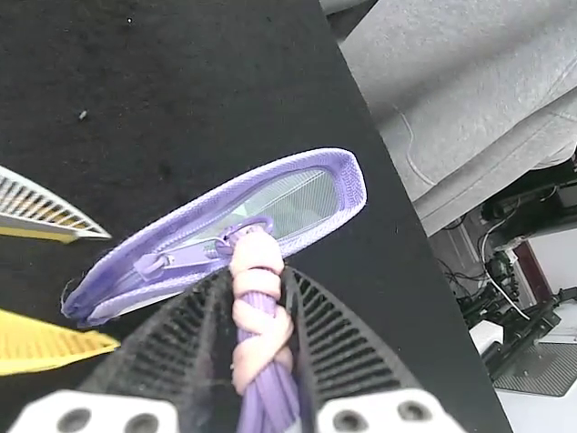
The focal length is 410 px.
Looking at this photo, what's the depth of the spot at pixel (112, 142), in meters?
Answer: ~0.356 m
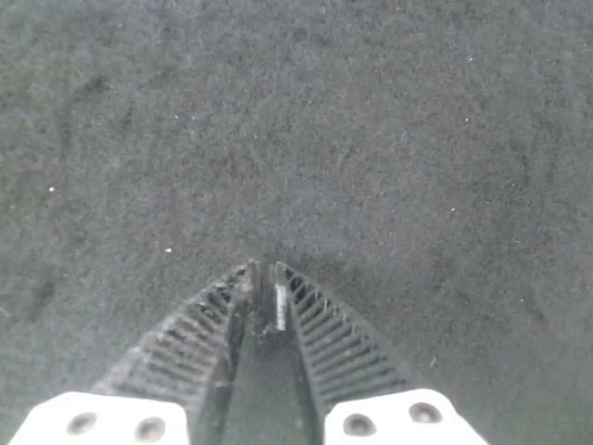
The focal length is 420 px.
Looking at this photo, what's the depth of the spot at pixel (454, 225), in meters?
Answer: ~0.144 m
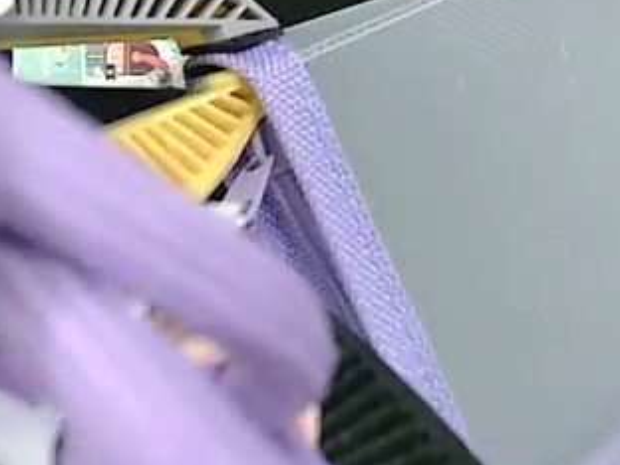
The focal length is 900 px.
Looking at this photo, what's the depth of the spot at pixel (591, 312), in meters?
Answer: ~0.204 m
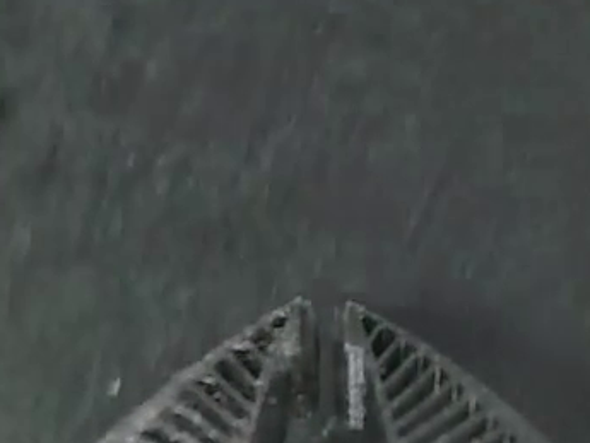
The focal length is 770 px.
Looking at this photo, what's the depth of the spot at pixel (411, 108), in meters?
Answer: ~0.155 m
